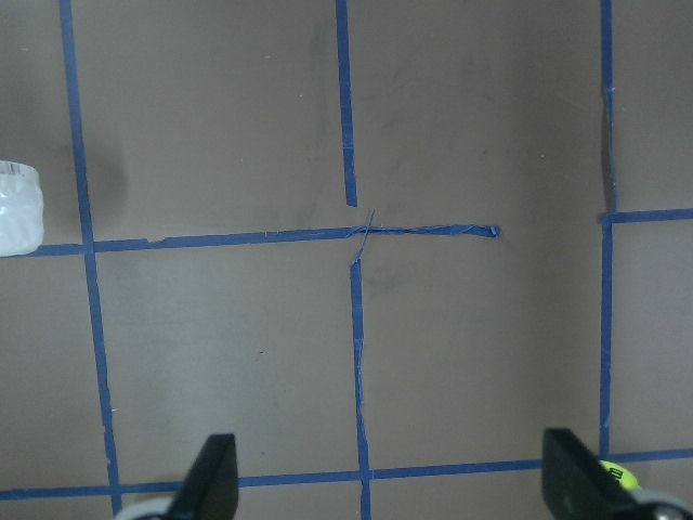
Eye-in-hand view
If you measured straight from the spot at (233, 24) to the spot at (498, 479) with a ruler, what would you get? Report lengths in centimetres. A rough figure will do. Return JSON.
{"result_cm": 50}
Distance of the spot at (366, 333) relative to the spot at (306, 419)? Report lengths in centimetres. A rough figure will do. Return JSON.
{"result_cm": 10}
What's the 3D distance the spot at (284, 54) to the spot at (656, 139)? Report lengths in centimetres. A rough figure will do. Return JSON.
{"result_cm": 35}
